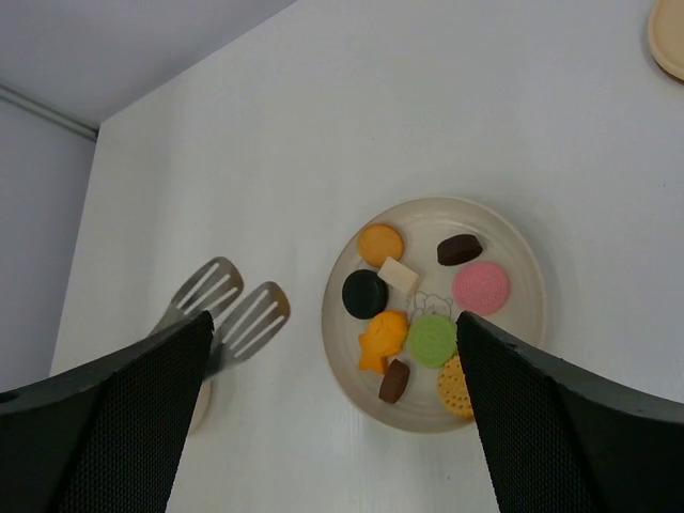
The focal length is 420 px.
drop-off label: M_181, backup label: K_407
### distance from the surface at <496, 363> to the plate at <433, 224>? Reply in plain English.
Measured in 3D, the distance from the surface at <496, 363> to the plate at <433, 224> is 0.271 metres.

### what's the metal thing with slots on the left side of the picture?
a slotted spatula or tongs

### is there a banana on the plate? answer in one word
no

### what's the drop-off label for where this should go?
the drop-off label is M_181.

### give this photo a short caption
colorful toy-like snacks on a round plate

